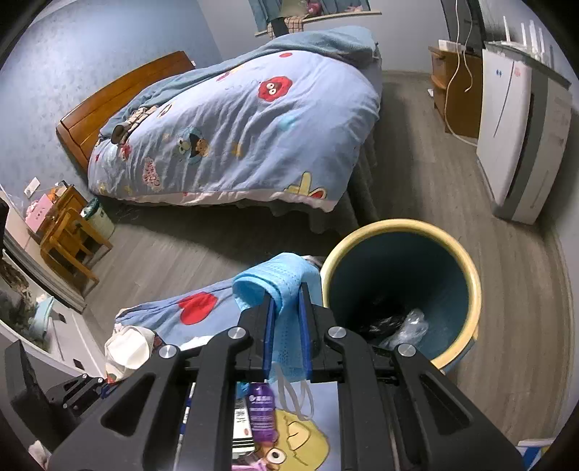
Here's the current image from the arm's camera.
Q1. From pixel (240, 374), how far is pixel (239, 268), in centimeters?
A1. Estimated: 69.8 cm.

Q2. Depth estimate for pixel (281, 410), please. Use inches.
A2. Maybe 9.6 in.

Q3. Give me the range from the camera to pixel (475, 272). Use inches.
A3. 9.7 in, roughly.

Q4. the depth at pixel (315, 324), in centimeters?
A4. Somewhere near 8.2 cm.

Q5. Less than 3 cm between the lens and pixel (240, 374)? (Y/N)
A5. N

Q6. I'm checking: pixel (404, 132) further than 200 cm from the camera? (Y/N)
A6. N

